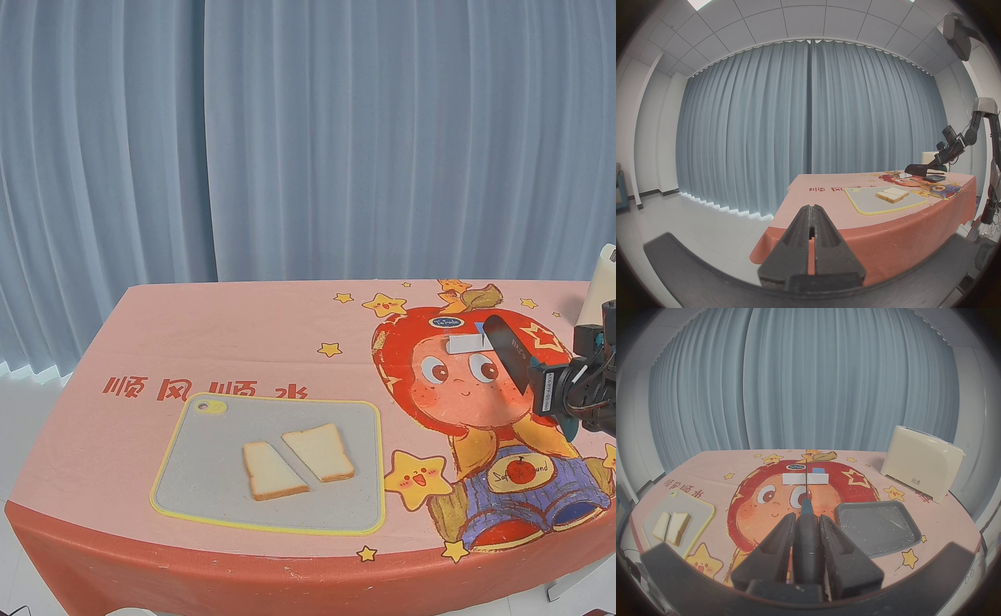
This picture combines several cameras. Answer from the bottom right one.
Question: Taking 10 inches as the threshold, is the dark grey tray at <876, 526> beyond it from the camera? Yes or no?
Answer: no

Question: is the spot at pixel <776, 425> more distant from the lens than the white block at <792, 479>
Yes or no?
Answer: yes

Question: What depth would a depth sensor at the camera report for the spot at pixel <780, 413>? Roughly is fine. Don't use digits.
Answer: thirty-five inches

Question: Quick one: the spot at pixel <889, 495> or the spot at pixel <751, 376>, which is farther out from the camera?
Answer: the spot at pixel <751, 376>

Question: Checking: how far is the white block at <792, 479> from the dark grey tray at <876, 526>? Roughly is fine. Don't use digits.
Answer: eight inches

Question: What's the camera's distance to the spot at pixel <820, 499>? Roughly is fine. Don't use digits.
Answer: nine inches

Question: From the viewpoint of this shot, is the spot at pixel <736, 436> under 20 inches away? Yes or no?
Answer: no

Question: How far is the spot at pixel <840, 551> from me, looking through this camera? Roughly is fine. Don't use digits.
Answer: two inches

